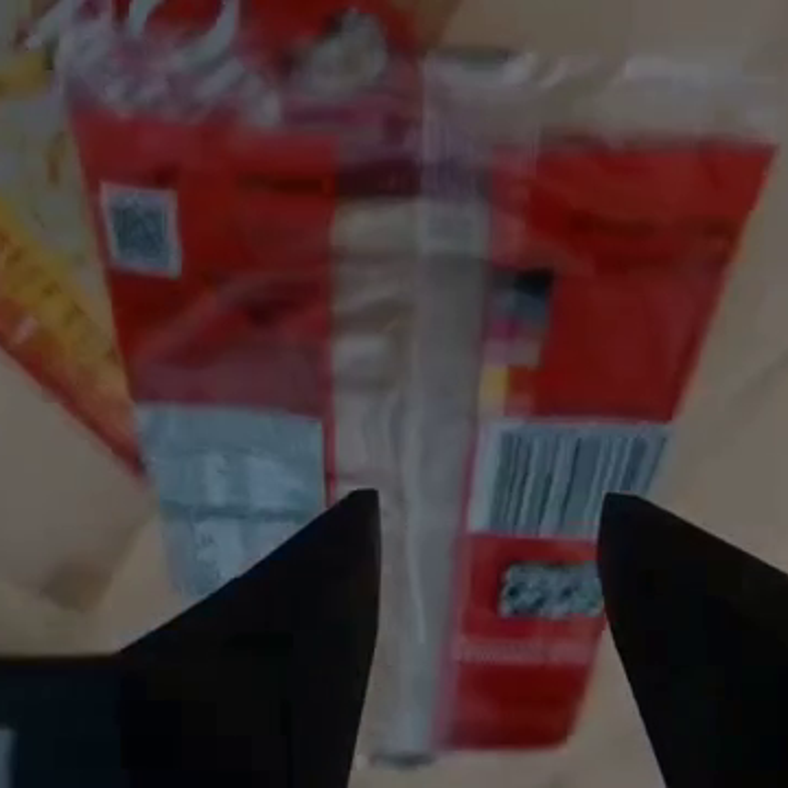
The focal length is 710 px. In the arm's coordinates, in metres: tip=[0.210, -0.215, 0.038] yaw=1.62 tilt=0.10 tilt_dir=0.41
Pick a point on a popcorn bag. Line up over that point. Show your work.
Popcorn bag: at (419, 237)
Spot straight below the gripper: (489, 485)
Offset right in the picture ≈ -0.011 m
Offset up in the picture ≈ 0.042 m
Picture right, in the arm's axes = (cos(yaw), sin(yaw)) = (cos(1.62), sin(1.62)) = (-0.049, 0.999)
Picture up, in the arm's axes = (-sin(yaw), cos(yaw)) = (-0.999, -0.049)
Move = offset right * picture right + offset up * picture up = -0.011 * (-0.049, 0.999) + 0.042 * (-0.999, -0.049) = (-0.041, -0.013) m
Goal = tip + move = (0.210, -0.215) + (-0.041, -0.013) = (0.169, -0.228) m
Distance to move = sqrt((-0.041)^2 + (-0.013)^2) = 0.043 m
Lined up to begin with (within 0.02 m)? 0.043 >= 0.02, so no
